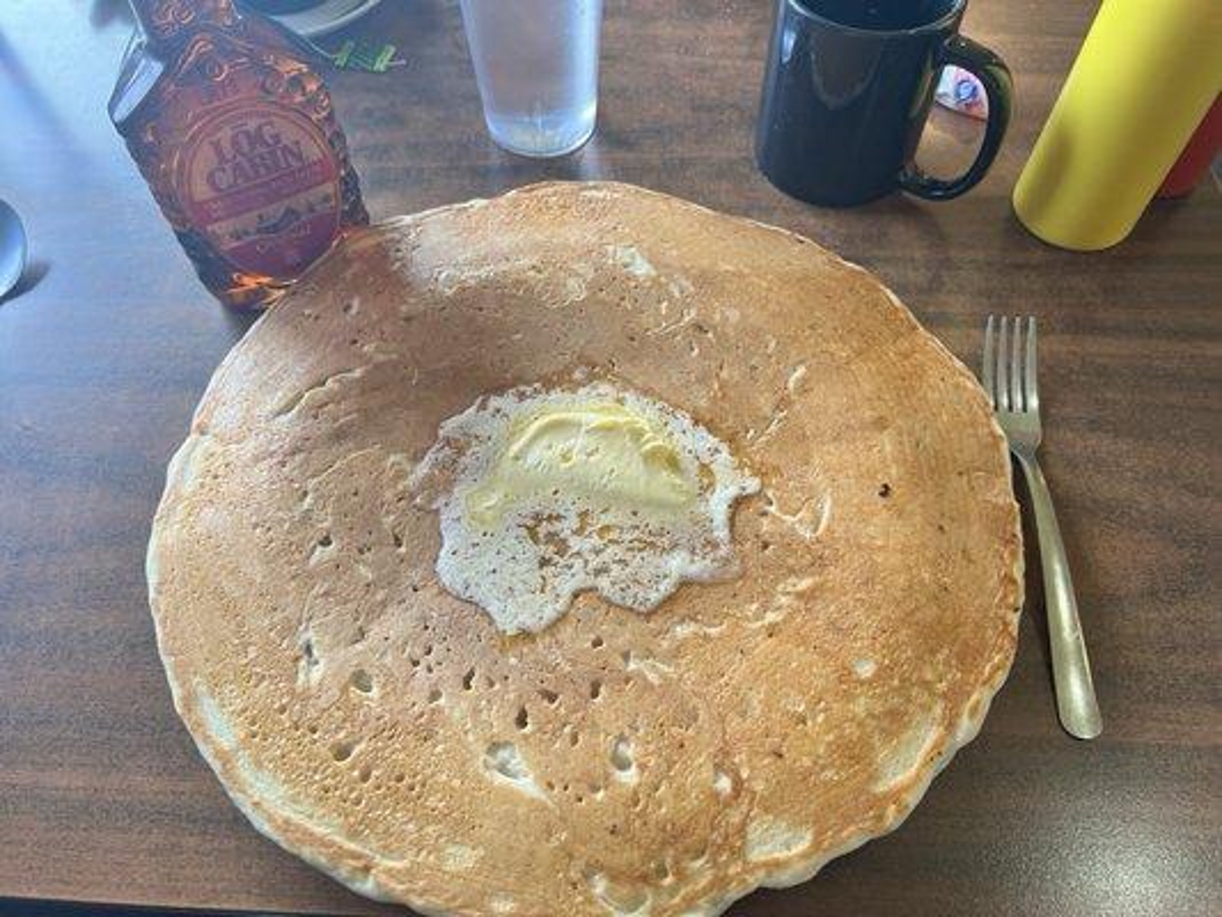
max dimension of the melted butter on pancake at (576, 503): 12.1 cm
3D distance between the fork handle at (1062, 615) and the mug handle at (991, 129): 20.9 cm
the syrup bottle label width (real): 6.1 cm
